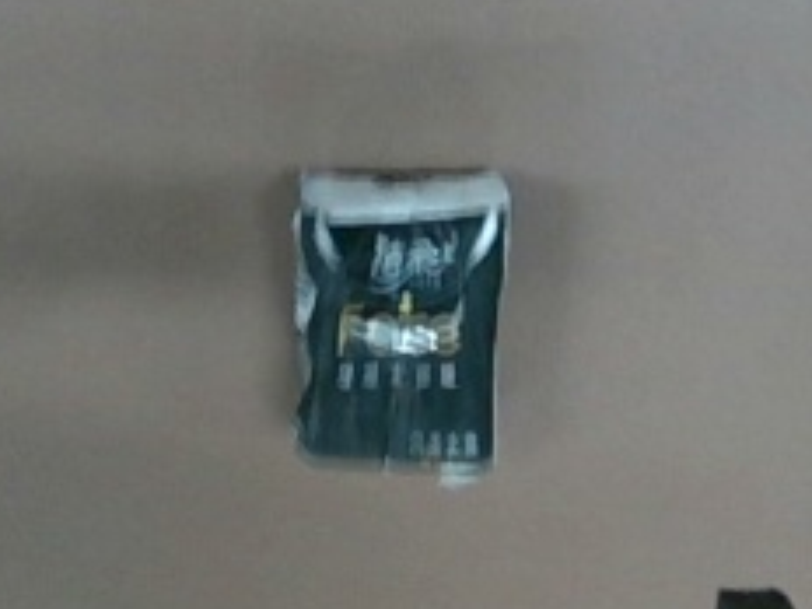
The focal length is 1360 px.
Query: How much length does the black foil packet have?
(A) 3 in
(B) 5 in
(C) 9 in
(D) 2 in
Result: A
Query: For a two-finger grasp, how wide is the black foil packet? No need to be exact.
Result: 2 in.
